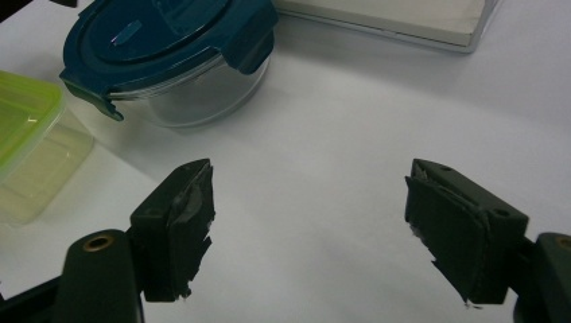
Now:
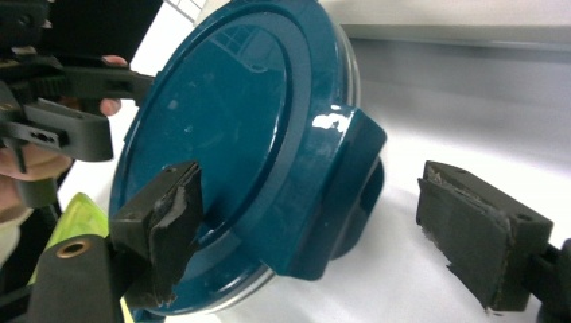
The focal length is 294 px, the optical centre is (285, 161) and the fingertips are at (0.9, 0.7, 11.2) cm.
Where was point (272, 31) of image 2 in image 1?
out of view
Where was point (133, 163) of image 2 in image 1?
[88, 32]
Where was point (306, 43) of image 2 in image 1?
out of view
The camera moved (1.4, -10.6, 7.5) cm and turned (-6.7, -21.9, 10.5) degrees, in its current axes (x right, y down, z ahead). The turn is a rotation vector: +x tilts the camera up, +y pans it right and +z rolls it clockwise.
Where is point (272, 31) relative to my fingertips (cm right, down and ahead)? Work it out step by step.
Match in image 1: out of view, so can't triangulate
Estimated depth ≈ 12.3 cm
Right of the camera = (x - centre x) × depth / focal length = (272 - 285) × 12.3 / 294 = -0.5 cm
Down from the camera = (y - centre y) × depth / focal length = (31 - 161) × 12.3 / 294 = -5.4 cm
Offset = (right, down, depth) - fingertips = (-0.5, -5.4, 12.3) - (0.9, 0.7, 11.2) = (-1.4, -6.1, 1.1) cm
If I closed now, would that point be between the fingertips? no
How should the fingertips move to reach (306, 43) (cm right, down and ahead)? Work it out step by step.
Match in image 1: out of view, so can't triangulate
Estimated depth ≈ 10.7 cm
Right of the camera = (x - centre x) × depth / focal length = (306 - 285) × 10.7 / 294 = 0.8 cm
Down from the camera = (y - centre y) × depth / focal length = (43 - 161) × 10.7 / 294 = -4.3 cm
Offset = (right, down, depth) - fingertips = (0.8, -4.3, 10.7) - (0.9, 0.7, 11.2) = (-0.1, -5.0, -0.5) cm
If I closed now, would that point be between the fingertips? no
